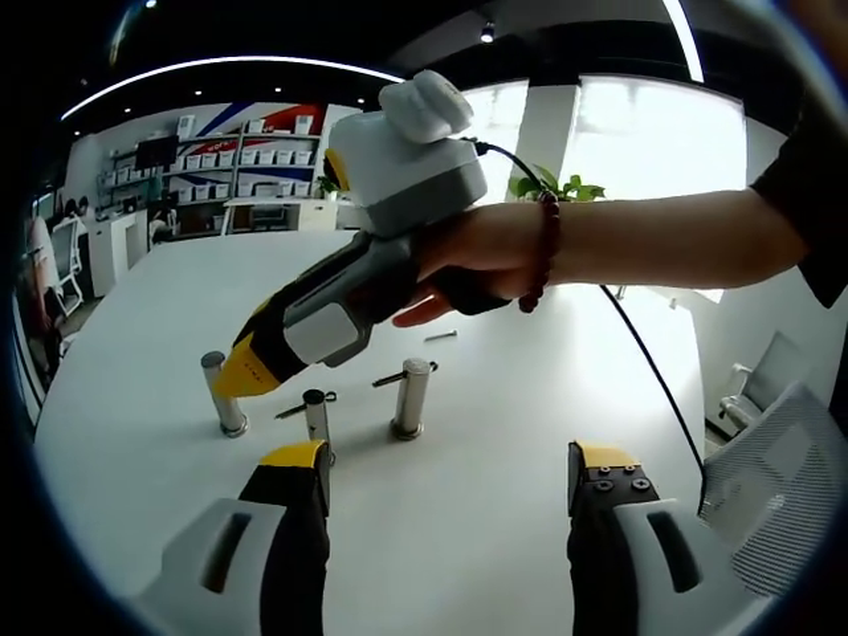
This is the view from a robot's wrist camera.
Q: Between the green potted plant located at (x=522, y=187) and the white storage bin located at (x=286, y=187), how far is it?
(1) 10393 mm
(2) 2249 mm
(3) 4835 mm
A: (3) 4835 mm
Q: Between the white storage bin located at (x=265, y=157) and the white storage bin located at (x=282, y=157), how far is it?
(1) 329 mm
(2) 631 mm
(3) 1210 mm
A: (1) 329 mm
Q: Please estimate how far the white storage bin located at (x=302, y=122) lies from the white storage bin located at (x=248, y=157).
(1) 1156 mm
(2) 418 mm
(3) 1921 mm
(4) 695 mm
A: (1) 1156 mm
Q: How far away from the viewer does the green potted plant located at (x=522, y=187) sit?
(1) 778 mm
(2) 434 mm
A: (1) 778 mm
